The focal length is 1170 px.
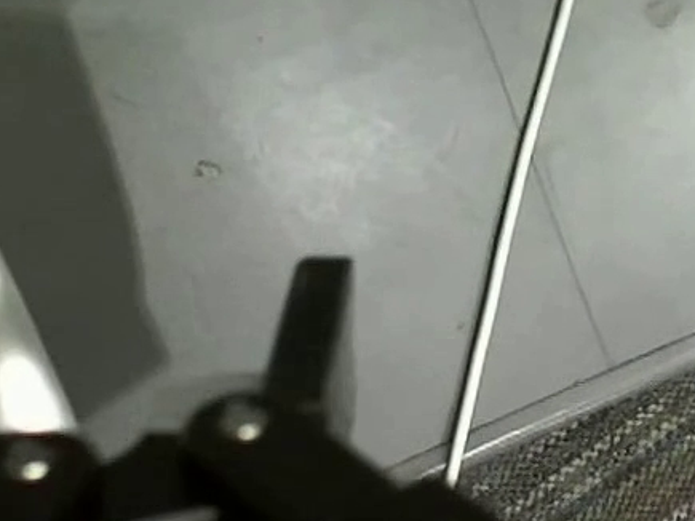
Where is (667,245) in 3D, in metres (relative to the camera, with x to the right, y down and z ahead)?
(0.254, -0.012, 0.913)

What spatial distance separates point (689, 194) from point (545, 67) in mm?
157

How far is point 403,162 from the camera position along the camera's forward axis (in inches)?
34.53

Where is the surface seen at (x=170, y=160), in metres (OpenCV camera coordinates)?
(-0.126, -0.073, 0.860)

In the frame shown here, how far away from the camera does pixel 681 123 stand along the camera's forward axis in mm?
894

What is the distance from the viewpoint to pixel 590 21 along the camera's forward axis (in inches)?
34.24

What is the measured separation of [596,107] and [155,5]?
0.336m

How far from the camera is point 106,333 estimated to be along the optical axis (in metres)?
0.883

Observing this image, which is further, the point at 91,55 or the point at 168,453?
the point at 91,55

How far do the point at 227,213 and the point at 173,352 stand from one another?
11.2 cm

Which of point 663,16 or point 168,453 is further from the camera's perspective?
point 663,16

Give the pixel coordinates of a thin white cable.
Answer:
(555, 31)

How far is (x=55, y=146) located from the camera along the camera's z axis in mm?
850

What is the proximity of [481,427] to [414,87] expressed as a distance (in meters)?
0.275

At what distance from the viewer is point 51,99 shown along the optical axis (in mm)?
842

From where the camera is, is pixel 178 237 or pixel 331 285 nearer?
pixel 331 285

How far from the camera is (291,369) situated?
0.128 m

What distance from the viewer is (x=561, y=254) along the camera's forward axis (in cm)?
90.5
